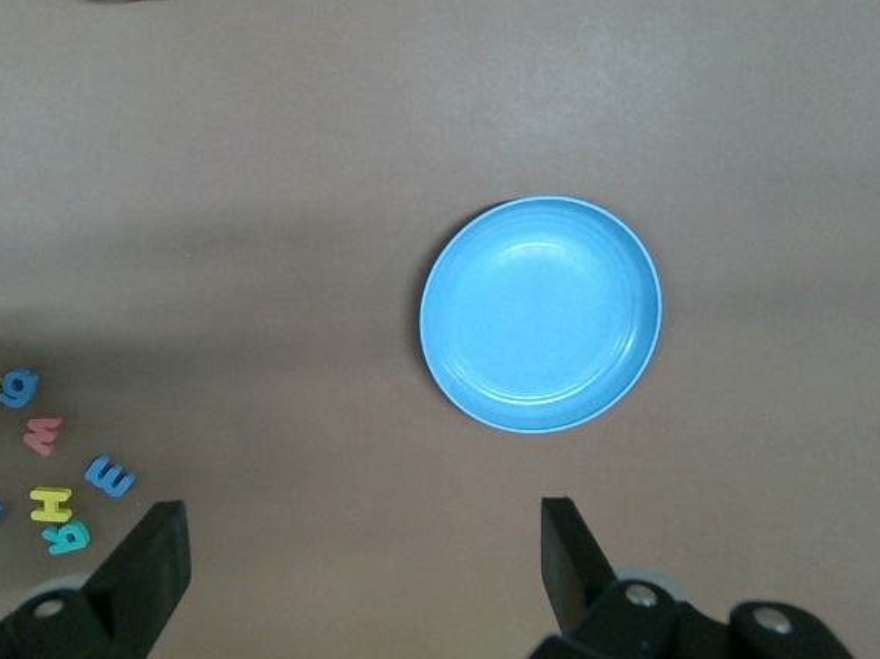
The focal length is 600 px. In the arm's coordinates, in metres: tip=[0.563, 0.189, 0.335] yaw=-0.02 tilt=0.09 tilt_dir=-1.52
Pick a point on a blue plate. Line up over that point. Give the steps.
Blue plate: pixel (542, 314)
Where the gripper would land: (385, 277)
Offset right in the picture ≈ 0.131 m
Offset up in the picture ≈ -0.033 m
Picture right, in the arm's axes = (cos(yaw), sin(yaw)) = (cos(-0.02), sin(-0.02)) = (1.000, -0.020)
Picture up, in the arm's axes = (-sin(yaw), cos(yaw)) = (0.020, 1.000)
Move = offset right × picture right + offset up × picture up = 0.131 × (1.000, -0.020) + (-0.033) × (0.020, 1.000) = (0.130, -0.036) m
New position = tip + move = (0.563, 0.189) + (0.130, -0.036) = (0.693, 0.153) m
Distance to move = √(0.130² + (-0.036)²) = 0.135 m
Lined up before moving (within 0.02 m)? 0.135 ≥ 0.02, so no
